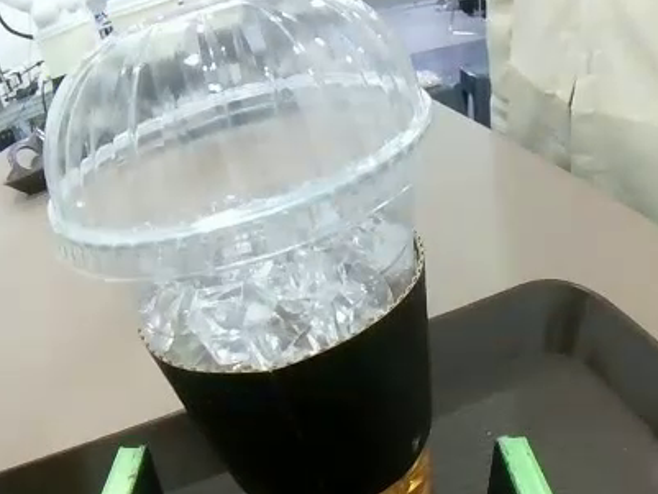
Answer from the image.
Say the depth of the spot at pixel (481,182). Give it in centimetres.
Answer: 42.7 centimetres.
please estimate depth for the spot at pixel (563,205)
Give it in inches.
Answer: 14.7 inches.
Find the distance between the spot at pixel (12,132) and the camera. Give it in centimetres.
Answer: 228.6 centimetres.
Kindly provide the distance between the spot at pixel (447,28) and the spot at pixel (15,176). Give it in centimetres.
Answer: 471.8 centimetres.
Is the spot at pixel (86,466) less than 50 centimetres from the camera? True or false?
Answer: True.
